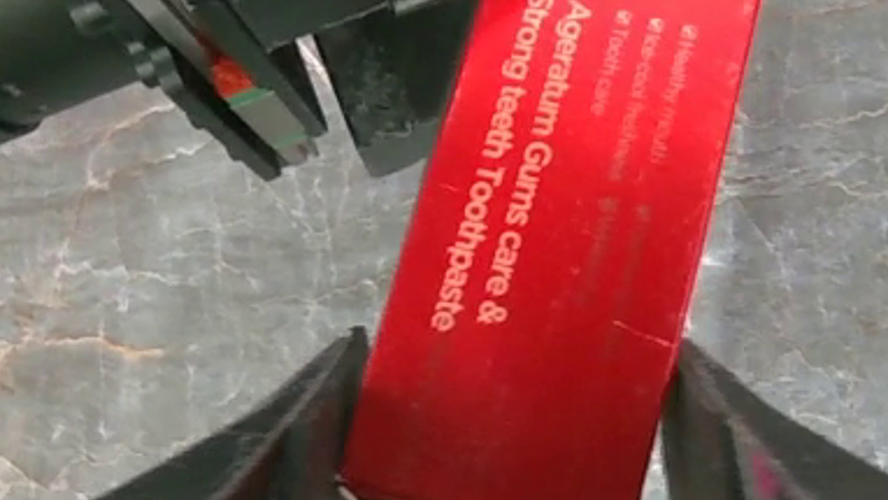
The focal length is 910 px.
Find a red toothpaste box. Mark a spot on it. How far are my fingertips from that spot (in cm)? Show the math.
Where the fingertips would meet: at (514, 362), depth ≈ 14.9 cm
Red toothpaste box: at (507, 419), depth ≈ 12.4 cm
Forward = object depth - fingertip depth = 12.4 - 14.9 = -2.5 cm
Right of the fingertips ≈ -0.1 cm
Down from the fingertips ≈ 0.4 cm
Total distance = √(forward² + right² + down²) = √((-2.5)² + (-0.1)² + 0.4²) = 2.5 cm
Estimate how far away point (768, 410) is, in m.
0.110
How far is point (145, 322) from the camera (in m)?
0.342
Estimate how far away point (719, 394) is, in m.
0.116
